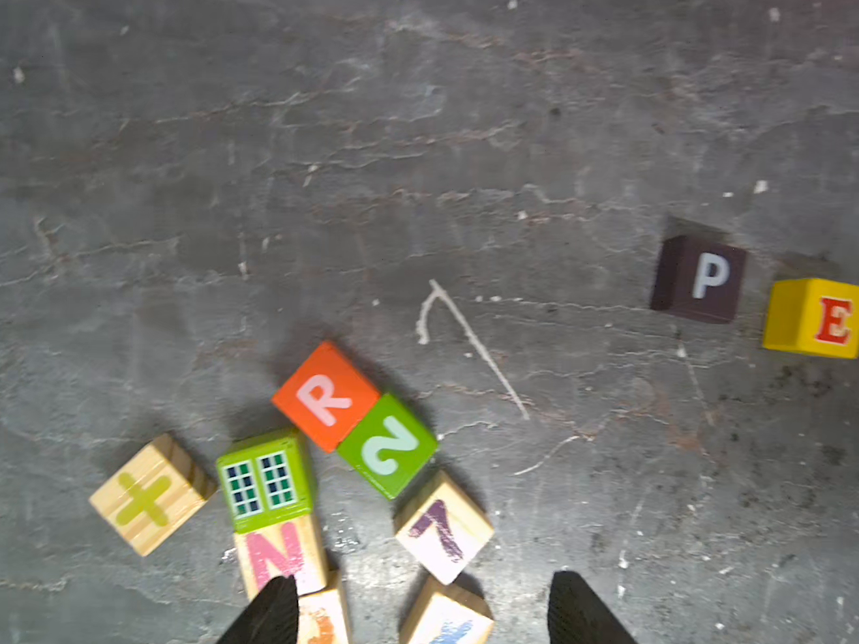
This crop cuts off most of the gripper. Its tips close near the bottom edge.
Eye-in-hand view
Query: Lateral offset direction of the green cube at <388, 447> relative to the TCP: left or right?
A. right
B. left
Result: B
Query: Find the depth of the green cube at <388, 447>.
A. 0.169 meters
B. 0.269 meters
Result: A
